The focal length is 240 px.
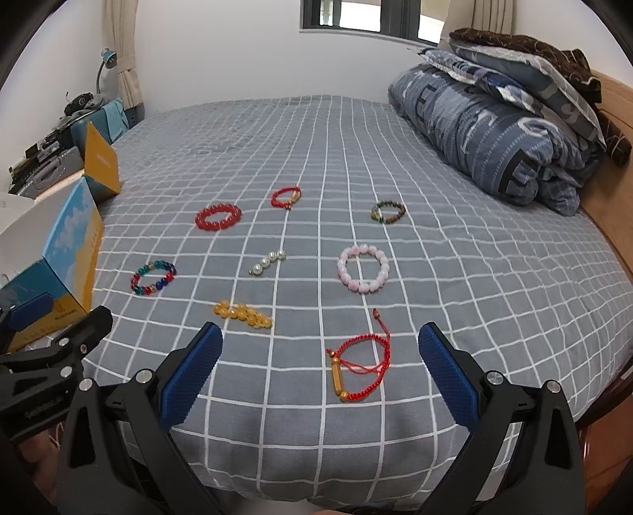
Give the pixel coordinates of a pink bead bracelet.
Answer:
(363, 268)

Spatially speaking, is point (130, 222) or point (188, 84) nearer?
point (130, 222)

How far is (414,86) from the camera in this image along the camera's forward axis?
0.745 metres

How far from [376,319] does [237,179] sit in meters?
0.409

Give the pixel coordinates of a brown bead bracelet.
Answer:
(389,212)

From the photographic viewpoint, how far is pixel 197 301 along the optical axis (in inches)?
9.80

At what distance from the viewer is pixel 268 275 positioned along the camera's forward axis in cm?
28.5

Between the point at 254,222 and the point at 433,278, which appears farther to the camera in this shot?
the point at 254,222

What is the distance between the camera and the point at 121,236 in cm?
32.1

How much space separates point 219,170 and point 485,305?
1.948ft

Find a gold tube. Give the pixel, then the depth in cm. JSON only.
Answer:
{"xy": [338, 376], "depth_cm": 18.8}

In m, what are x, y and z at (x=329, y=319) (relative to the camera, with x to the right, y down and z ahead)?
(0.006, 0.064, 0.247)

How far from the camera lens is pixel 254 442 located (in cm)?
14.8

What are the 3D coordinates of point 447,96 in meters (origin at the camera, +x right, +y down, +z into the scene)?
(0.392, -0.511, 0.574)

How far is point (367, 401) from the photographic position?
177mm

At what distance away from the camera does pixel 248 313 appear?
24.1cm

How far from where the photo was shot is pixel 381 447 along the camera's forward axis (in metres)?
0.146

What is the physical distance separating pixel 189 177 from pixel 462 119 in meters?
0.724

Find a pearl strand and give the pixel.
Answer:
[267,262]

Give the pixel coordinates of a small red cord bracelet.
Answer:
[286, 197]

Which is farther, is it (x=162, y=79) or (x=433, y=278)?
(x=162, y=79)

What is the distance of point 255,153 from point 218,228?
366 millimetres
